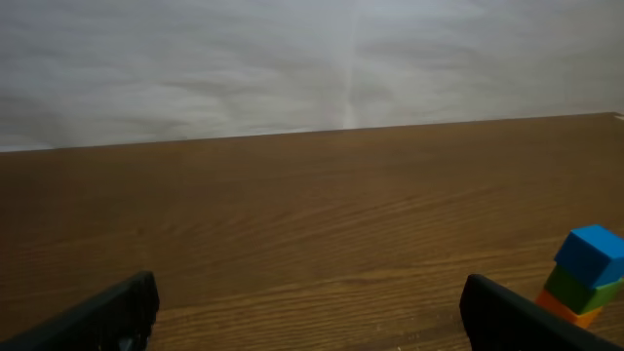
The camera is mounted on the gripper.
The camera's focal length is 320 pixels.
How do I reposition the tool tip sideways and up or down so it's aimed at the green cube in cm?
18.2 to the right, 9.3 down

Along the viewing direction, how far away is the green cube in cm? Digits only.
21.1

